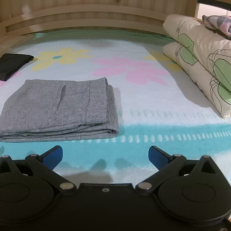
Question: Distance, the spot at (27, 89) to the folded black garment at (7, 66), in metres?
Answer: About 0.368 m, straight-line.

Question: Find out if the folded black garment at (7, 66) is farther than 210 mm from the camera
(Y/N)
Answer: Y

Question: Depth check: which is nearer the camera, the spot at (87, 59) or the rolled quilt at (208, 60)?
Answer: the rolled quilt at (208, 60)

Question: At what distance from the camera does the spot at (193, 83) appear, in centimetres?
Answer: I'd estimate 51.6 cm.

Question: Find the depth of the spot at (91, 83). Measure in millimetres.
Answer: Looks like 315 mm.

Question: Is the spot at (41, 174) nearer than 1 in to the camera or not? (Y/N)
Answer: N

